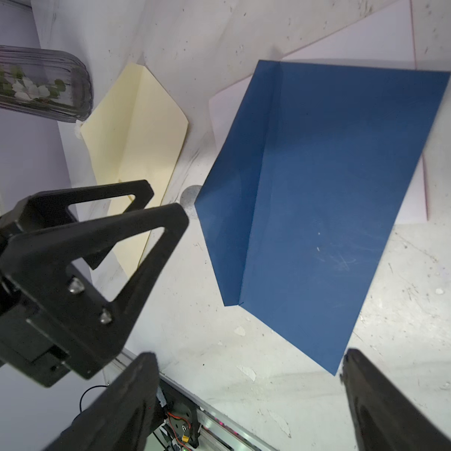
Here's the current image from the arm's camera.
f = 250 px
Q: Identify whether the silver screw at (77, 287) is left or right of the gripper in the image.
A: left
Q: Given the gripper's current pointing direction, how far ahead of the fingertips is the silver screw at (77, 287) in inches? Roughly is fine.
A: 1 in
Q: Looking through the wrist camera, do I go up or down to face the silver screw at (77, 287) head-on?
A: up
